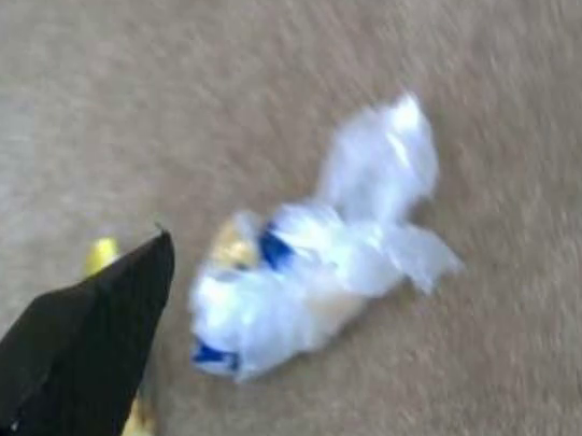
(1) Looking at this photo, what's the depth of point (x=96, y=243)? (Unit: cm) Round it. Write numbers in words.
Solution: thirty-three centimetres
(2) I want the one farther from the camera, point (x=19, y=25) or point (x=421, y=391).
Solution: point (x=19, y=25)
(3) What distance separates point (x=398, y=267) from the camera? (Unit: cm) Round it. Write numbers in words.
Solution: twenty-three centimetres
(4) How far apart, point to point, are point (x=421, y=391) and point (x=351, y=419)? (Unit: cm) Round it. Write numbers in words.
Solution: three centimetres
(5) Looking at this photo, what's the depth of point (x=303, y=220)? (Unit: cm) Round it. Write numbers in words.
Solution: twenty-three centimetres
